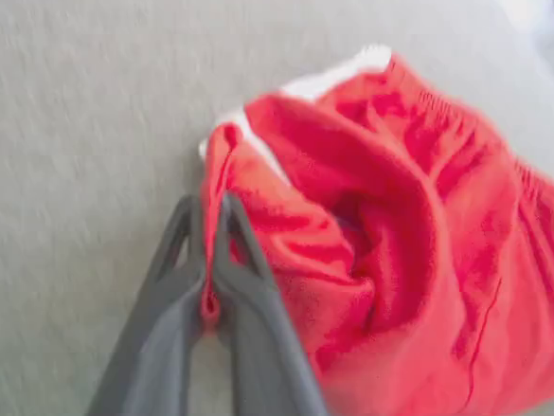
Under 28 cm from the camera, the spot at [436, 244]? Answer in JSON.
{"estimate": true}
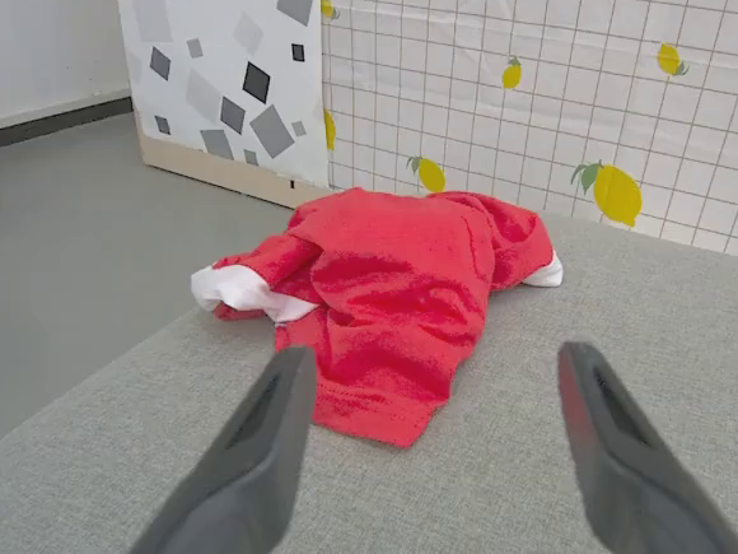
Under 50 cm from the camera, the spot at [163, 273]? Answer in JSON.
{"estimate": false}
